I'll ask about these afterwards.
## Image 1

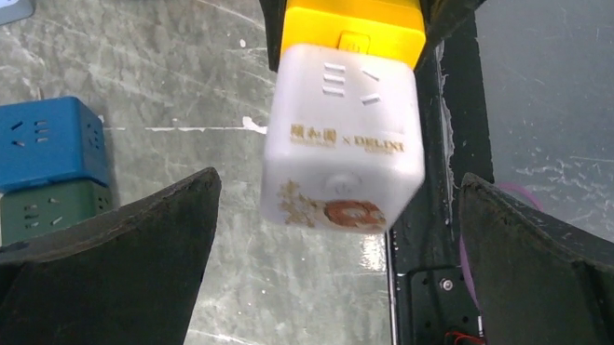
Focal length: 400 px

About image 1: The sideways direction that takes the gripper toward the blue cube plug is left.
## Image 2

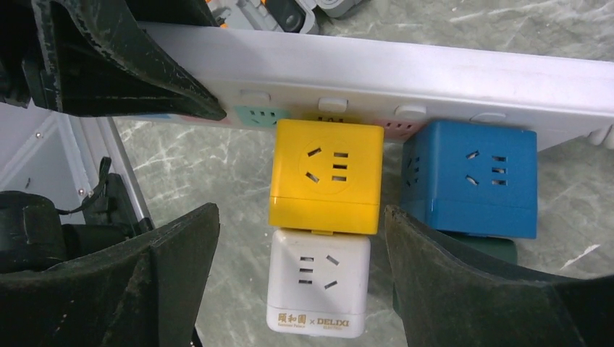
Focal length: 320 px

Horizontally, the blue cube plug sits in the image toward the right.
